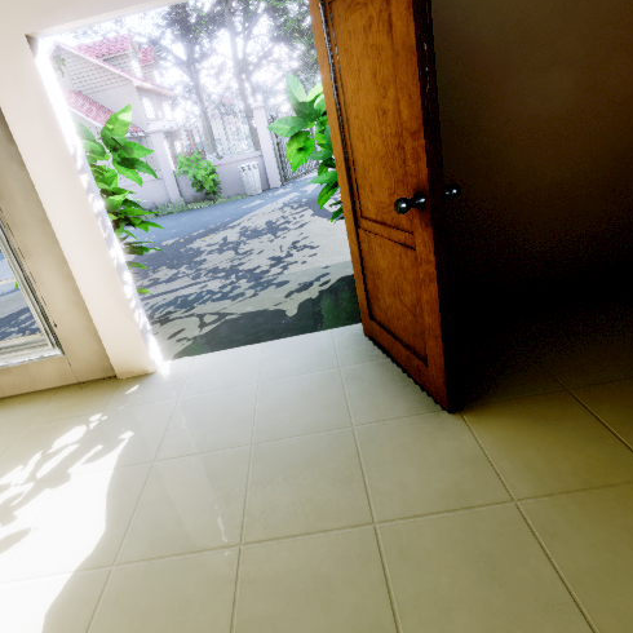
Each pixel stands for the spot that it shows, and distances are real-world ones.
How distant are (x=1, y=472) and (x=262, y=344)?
1.66 m

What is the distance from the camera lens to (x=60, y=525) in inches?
70.8

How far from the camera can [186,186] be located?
43.0 feet

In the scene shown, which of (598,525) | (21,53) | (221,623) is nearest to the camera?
(221,623)

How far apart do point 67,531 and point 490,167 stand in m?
2.87

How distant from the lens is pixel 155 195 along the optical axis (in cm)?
1315

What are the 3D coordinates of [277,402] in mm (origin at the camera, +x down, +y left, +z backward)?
(471, 226, -2316)

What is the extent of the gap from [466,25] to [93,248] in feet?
8.15

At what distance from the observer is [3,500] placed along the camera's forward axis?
6.54 ft

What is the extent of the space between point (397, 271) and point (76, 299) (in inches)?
81.9

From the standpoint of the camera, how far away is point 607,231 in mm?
2721

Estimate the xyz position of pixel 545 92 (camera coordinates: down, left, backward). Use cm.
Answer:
(-126, -128, -234)

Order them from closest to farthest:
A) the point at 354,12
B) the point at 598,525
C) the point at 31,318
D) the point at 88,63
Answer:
the point at 598,525
the point at 354,12
the point at 31,318
the point at 88,63

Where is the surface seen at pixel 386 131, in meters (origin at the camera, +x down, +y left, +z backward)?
(-0.80, -0.30, -1.76)

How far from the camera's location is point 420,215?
5.49ft

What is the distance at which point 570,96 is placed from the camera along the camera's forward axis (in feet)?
7.73

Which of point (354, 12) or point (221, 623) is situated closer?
point (221, 623)

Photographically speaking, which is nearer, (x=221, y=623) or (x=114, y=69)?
(x=221, y=623)

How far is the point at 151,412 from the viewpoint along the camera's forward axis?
8.01 ft

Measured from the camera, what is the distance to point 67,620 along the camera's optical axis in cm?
142

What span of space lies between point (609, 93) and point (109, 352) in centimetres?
345

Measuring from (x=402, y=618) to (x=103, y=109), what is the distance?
103 feet
